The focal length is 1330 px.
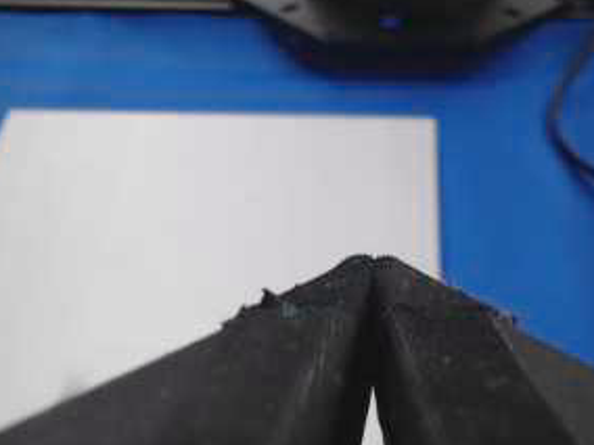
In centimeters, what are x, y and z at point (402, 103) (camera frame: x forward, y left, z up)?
(61.2, -4.9, 5.5)

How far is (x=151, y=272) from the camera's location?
50.4cm

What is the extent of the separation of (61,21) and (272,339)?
59.6cm

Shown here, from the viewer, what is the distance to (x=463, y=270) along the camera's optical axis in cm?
50.7

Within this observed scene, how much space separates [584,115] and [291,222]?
0.16m

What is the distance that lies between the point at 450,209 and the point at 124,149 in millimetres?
145

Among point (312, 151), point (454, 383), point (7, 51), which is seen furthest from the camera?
point (7, 51)

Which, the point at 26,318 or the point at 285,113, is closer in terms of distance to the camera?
the point at 26,318

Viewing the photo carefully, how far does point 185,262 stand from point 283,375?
16.14 inches

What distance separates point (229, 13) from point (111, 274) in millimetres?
225

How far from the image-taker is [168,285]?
0.50 m

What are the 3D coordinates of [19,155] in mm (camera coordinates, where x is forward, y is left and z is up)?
(576, 119, 29)

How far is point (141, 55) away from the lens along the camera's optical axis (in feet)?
2.15

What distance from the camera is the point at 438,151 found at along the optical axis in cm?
57.7

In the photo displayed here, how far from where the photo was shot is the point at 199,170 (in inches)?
22.14

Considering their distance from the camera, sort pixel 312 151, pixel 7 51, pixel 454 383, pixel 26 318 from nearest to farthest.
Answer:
pixel 454 383
pixel 26 318
pixel 312 151
pixel 7 51

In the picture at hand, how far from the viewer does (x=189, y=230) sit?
0.53m

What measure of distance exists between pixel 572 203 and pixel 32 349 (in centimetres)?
22.5

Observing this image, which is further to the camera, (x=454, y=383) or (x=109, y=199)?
(x=109, y=199)

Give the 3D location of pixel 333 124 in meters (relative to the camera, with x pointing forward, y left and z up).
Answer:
(0.593, -0.016, 0.044)

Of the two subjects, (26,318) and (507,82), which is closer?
(26,318)

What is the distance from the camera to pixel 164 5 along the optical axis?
69.0 cm

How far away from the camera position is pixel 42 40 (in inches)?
26.45
